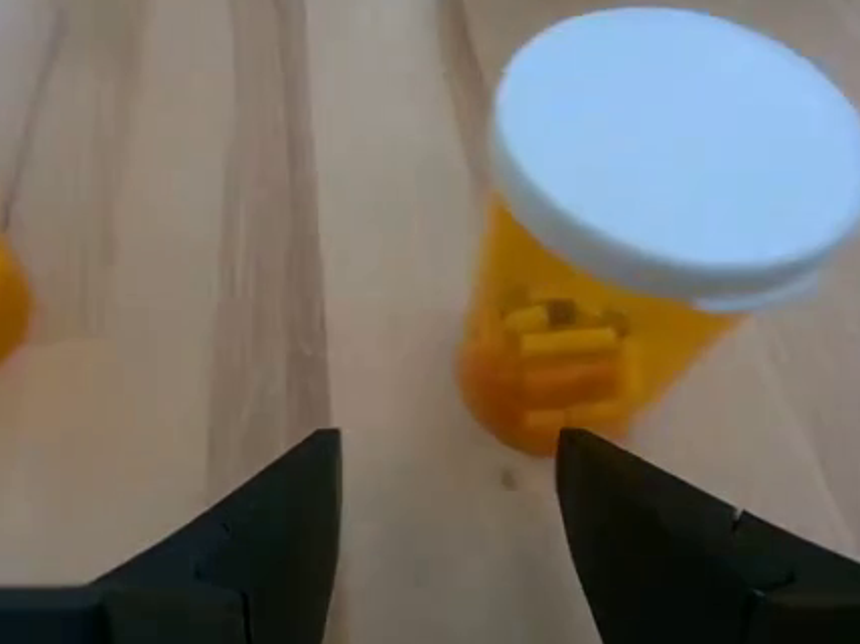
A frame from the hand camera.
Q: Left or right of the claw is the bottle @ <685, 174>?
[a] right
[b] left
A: a
